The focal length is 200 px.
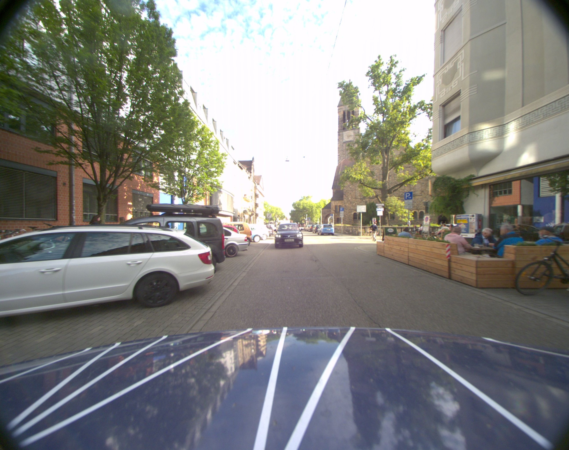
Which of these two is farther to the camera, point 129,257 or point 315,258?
point 315,258

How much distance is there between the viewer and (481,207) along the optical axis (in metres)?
8.48

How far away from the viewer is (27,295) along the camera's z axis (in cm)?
281

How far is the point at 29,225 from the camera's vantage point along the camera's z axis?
908 cm

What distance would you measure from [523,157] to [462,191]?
220 cm

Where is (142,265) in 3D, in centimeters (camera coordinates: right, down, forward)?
(-253, 68, 352)

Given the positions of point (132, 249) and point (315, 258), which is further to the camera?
point (315, 258)

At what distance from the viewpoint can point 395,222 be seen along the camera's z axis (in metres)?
38.2

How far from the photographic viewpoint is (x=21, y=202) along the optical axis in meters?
8.88

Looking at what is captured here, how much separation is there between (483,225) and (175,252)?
37.1ft

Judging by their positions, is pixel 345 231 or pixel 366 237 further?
pixel 345 231

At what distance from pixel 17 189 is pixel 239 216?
40.7 m

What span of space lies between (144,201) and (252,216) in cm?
4989

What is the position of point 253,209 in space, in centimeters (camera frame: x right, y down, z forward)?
(-1017, -575, 6364)

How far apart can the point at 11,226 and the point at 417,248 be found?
15994 millimetres

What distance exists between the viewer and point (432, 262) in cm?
563

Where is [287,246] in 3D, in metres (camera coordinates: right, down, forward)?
(0.15, 1.41, 14.87)

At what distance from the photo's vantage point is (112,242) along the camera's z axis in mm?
3455

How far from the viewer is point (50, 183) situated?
9975 mm

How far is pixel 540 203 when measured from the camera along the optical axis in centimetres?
1022

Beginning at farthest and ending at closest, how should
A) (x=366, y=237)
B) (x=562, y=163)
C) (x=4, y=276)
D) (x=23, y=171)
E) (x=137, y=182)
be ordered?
(x=366, y=237)
(x=137, y=182)
(x=23, y=171)
(x=562, y=163)
(x=4, y=276)

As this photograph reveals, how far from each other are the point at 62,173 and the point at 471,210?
791 inches

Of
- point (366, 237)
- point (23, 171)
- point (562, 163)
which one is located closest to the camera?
point (562, 163)
